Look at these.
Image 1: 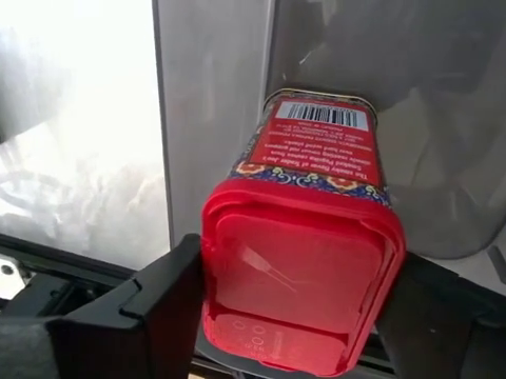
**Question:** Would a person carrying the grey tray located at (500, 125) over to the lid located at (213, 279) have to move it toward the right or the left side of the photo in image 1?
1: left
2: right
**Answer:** 1

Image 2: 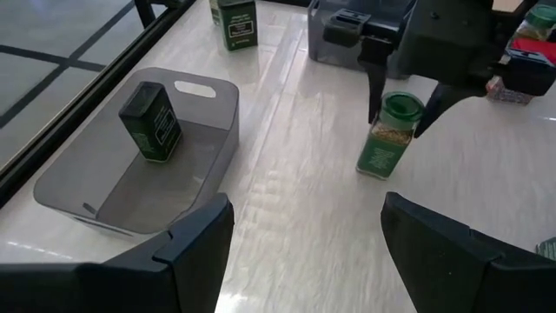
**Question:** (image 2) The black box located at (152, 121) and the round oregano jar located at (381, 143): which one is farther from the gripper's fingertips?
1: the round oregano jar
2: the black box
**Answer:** 2

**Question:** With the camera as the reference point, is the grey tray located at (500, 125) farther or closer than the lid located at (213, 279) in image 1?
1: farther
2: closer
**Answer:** 1

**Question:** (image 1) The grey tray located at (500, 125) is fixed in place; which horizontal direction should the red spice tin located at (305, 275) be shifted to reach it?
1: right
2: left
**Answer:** 1

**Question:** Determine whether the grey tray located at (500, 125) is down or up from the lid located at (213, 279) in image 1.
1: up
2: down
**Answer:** 1

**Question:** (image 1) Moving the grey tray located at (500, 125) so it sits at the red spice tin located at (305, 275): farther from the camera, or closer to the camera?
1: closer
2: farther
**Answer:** 1

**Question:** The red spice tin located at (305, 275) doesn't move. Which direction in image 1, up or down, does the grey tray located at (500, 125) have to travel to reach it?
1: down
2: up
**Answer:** 1

